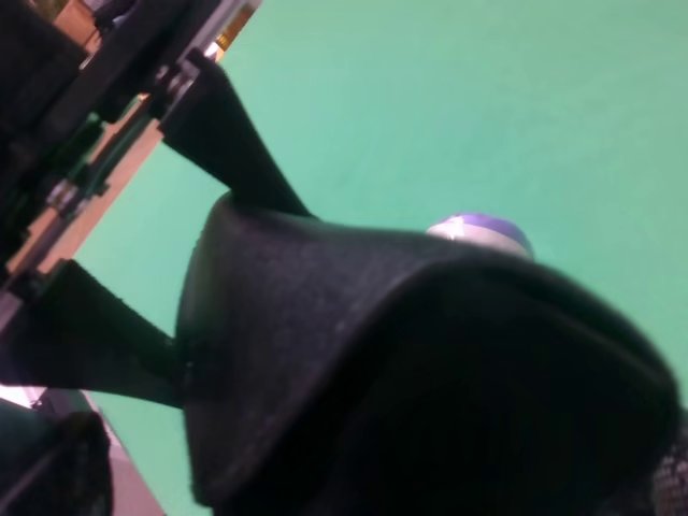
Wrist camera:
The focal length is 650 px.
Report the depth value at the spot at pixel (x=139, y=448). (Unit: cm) Approximately 51.0 cm
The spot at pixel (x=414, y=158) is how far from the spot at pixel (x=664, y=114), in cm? Approximately 17.6 cm
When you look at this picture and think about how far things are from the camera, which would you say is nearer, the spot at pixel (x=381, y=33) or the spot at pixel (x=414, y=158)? The spot at pixel (x=414, y=158)
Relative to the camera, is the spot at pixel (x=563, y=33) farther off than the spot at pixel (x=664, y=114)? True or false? True
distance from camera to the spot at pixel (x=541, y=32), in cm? Approximately 49.7 cm
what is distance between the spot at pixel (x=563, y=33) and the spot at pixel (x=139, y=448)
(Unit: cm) Approximately 45.1 cm
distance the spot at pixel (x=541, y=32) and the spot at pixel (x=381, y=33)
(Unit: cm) Approximately 17.6 cm
